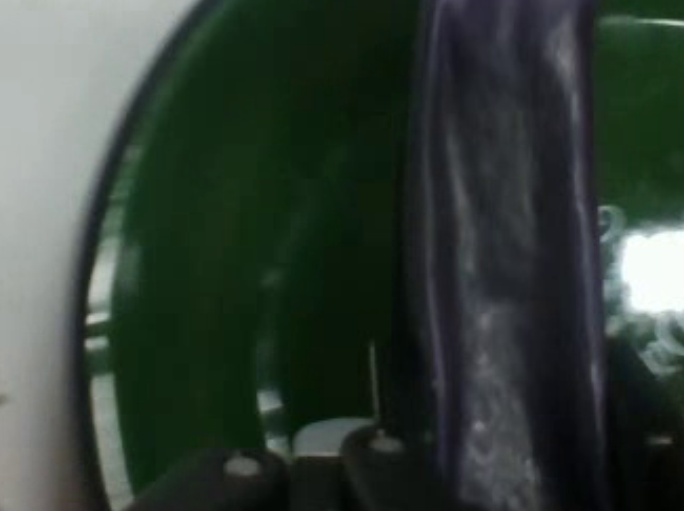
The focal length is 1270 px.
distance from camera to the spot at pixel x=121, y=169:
9.4 inches.
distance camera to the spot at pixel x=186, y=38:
9.7 inches.
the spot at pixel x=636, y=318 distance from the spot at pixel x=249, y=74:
3.6 inches.
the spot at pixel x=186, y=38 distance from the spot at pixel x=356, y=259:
2.3 inches.
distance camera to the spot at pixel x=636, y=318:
10.1 inches.
